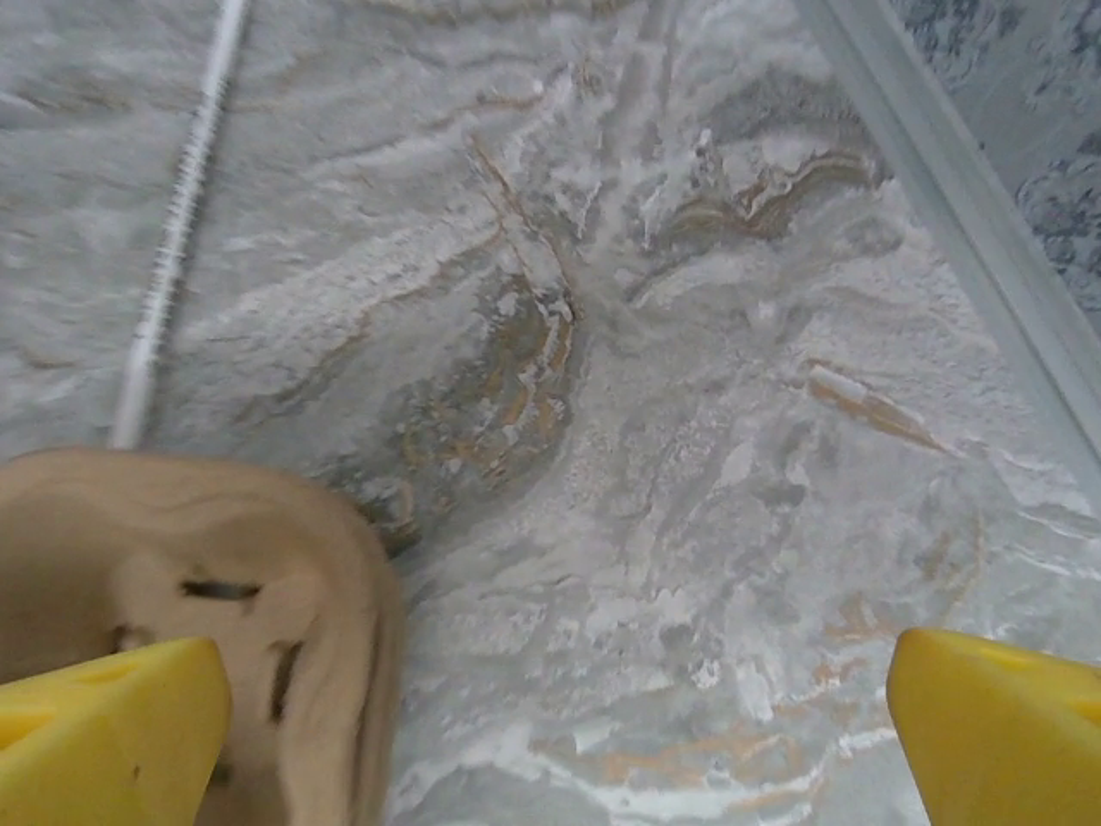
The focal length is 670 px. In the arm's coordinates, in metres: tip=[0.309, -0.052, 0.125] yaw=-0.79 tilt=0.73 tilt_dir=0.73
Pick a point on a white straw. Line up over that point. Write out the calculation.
White straw: at (172, 241)
Spot straight below the gripper: (543, 639)
Offset right in the picture ≈ -0.123 m
Offset up in the picture ≈ 0.127 m
Picture right, in the arm's axes = (cos(yaw), sin(yaw)) = (cos(-0.79), sin(-0.79)) = (0.704, -0.710)
Picture up, in the arm's axes = (-sin(yaw), cos(yaw)) = (0.710, 0.704)
Move = offset right × picture right + offset up × picture up = -0.123 × (0.704, -0.710) + 0.127 × (0.710, 0.704) = (0.004, 0.177) m
Goal = tip + move = (0.309, -0.052) + (0.004, 0.177) = (0.313, 0.125) m
Length of the move = √(0.004² + 0.177²) = 0.177 m
Lined up already (within 0.02 m)? 0.177 ≥ 0.02, so no
